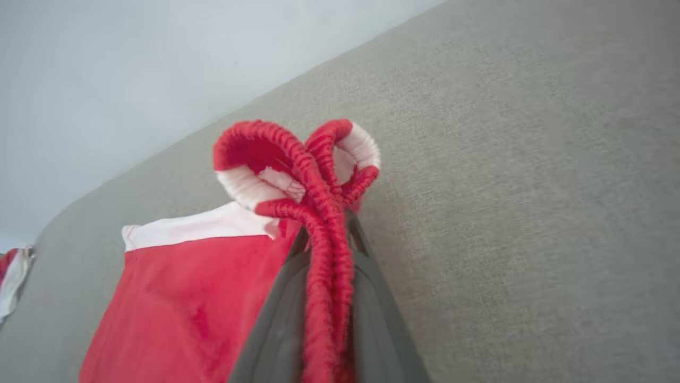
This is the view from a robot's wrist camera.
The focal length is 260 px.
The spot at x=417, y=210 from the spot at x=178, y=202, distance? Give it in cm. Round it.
28 cm

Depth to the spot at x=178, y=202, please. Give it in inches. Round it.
12 in

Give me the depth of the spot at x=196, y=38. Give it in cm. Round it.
42 cm

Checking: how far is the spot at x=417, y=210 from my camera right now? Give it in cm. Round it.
17 cm

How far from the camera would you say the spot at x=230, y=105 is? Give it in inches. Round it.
20 in

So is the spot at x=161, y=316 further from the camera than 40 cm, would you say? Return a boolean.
False

